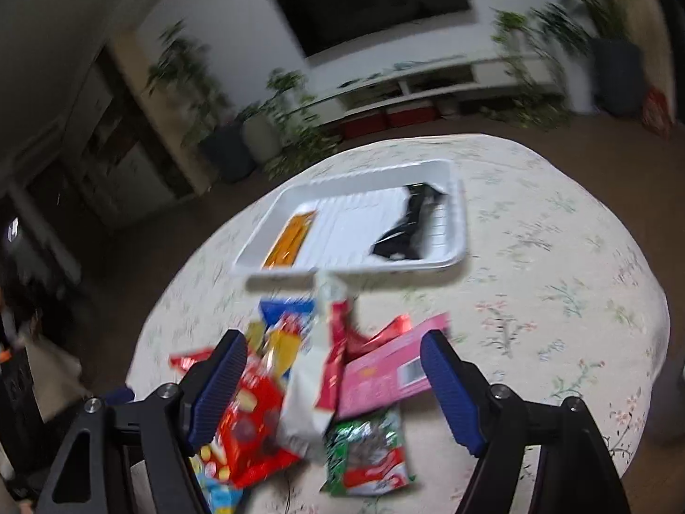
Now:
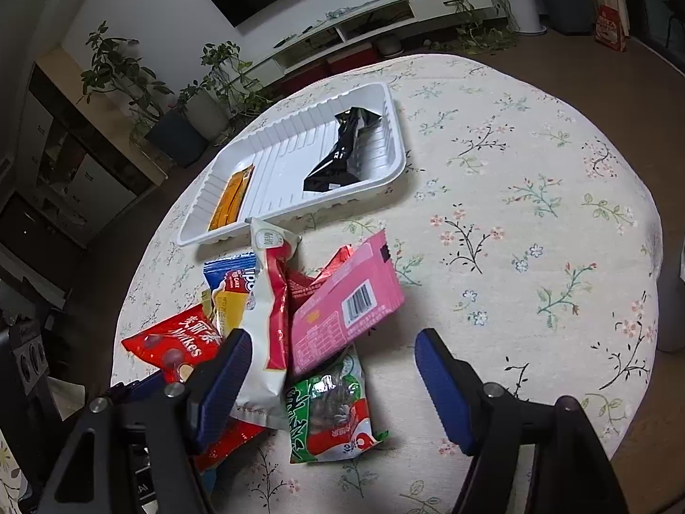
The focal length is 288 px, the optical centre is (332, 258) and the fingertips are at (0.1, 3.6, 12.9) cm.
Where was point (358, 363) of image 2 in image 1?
[399, 418]
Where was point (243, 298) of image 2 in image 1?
[298, 341]
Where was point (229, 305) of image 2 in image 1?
[283, 345]
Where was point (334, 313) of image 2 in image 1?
[390, 374]
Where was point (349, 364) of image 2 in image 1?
[391, 417]
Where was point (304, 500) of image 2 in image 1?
out of view
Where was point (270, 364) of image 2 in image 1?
[318, 405]
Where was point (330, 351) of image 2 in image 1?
[379, 404]
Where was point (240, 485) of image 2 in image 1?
[259, 504]
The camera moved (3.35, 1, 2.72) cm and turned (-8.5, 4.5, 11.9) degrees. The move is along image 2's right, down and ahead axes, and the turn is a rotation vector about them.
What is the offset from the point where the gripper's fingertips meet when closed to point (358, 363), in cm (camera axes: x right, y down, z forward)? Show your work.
Match in image 1: (399, 418)
Lens distortion: too large to triangulate
Depth by eye ≈ 15.5 cm
Right of the camera ≈ 1.5 cm
Down from the camera ≈ 6.0 cm
Offset = (right, down, depth) − fingertips = (1.5, 6.0, 15.5) − (0.1, 3.6, 12.9) = (1.4, 2.4, 2.6) cm
Between the fingers? no
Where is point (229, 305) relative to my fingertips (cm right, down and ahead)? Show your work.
Match in image 1: (283, 345)
Lens distortion: too large to triangulate
Depth by eye ≈ 21.7 cm
Right of the camera ≈ -8.2 cm
Down from the camera ≈ 3.8 cm
Offset = (right, down, depth) − fingertips = (-8.2, 3.8, 21.7) − (0.1, 3.6, 12.9) = (-8.3, 0.2, 8.8) cm
Between the fingers? no
